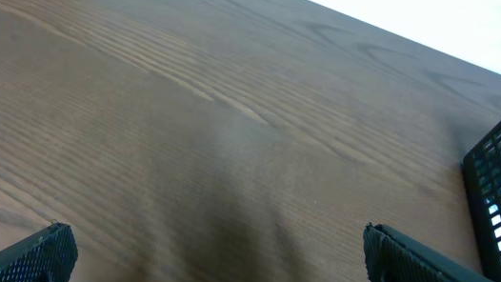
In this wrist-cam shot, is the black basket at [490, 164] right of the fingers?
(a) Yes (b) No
(a)
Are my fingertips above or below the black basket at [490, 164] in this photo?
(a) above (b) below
(b)
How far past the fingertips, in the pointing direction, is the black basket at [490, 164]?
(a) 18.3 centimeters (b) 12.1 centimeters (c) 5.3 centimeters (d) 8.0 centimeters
(a)
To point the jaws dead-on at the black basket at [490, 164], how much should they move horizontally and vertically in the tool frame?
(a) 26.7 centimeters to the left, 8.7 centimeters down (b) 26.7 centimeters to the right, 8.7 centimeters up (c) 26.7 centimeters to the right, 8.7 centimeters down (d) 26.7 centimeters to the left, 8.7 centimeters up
(c)
